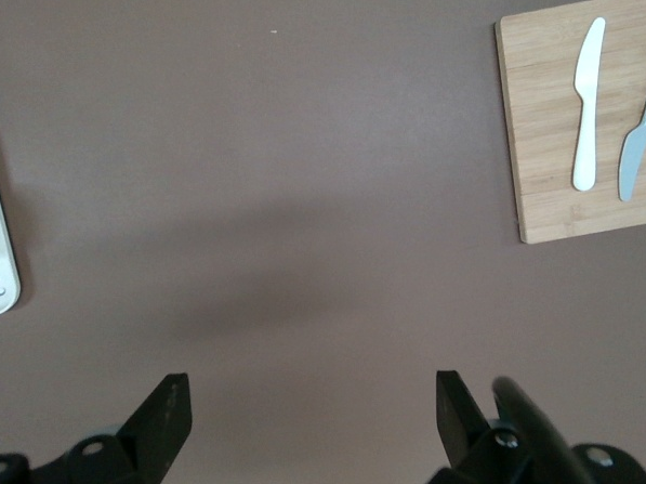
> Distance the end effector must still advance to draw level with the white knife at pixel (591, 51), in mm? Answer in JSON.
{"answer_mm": 285}
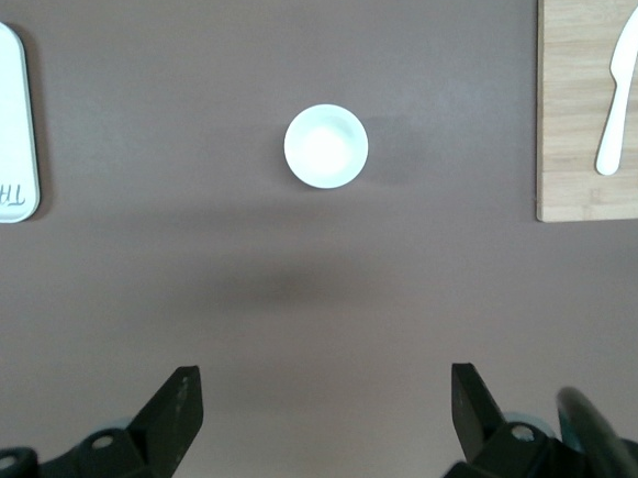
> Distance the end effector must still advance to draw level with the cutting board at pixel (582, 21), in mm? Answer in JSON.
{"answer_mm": 291}
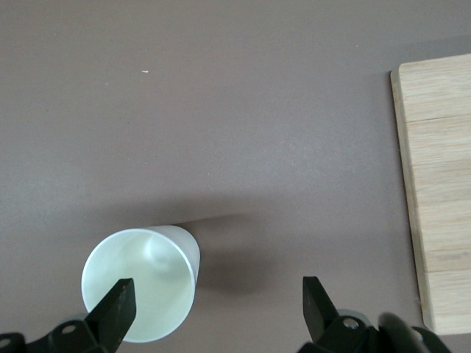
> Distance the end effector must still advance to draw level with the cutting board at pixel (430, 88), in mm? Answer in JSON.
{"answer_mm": 97}
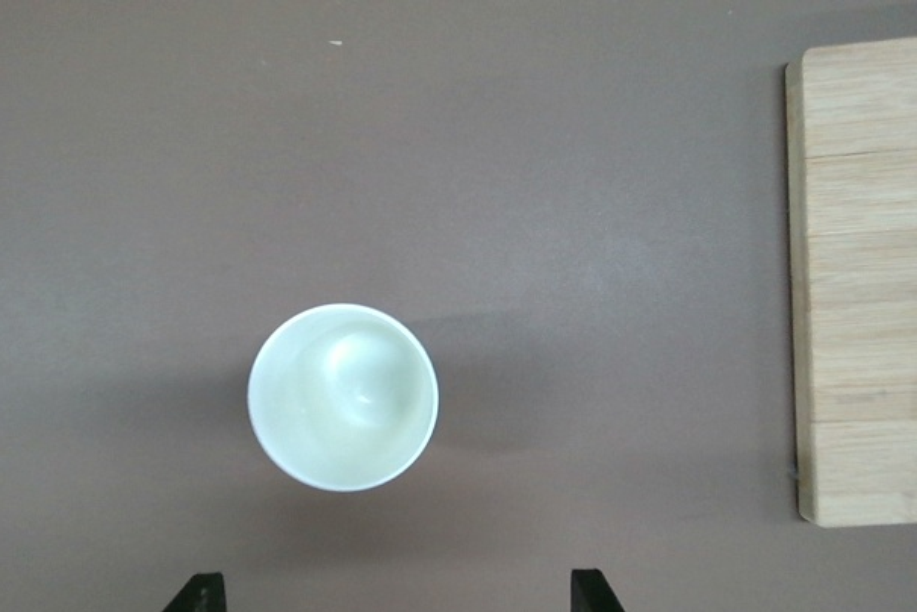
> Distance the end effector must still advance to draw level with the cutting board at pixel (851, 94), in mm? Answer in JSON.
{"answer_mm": 138}
